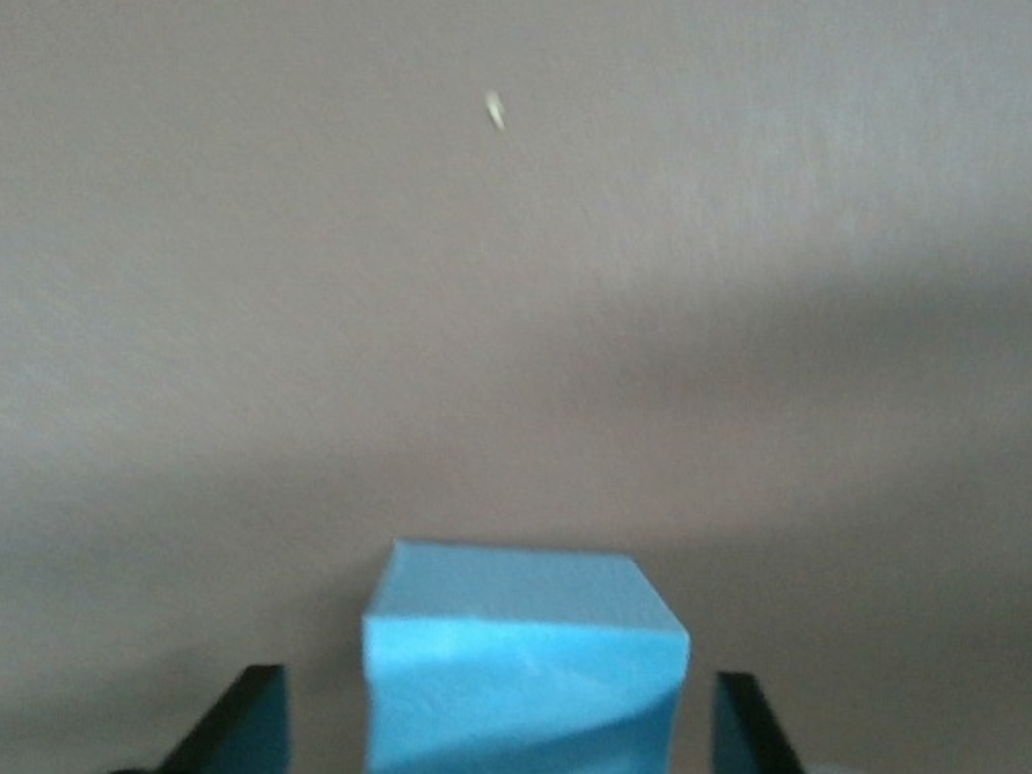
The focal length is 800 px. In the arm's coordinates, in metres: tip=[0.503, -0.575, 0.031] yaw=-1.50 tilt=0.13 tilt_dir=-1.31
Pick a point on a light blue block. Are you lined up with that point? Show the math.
Light blue block: at (514, 744)
Spot straight below the gripper: (501, 724)
Error right in the image ≈ 0.001 m
Error up in the image ≈ 0.005 m, after correcting for the viewing angle (in raw pixels, the point is below the landing spot)
Image right, in the arm's axes = (cos(yaw), sin(yaw)) = (cos(-1.50), sin(-1.50)) = (0.071, -0.997)
Image up, in the arm's axes = (-sin(yaw), cos(yaw)) = (0.997, 0.071)
Move = error right · image right + error up · image up = 0.001 · (0.071, -0.997) + 0.005 · (0.997, 0.071) = (0.005, -0.001) m
Target = tip + move = (0.503, -0.575) + (0.005, -0.001) = (0.508, -0.576) m
Length of the move = √(0.005² + (-0.001)²) = 0.005 m
Lined up (within 0.02 m)? 0.005 < 0.02, so yes
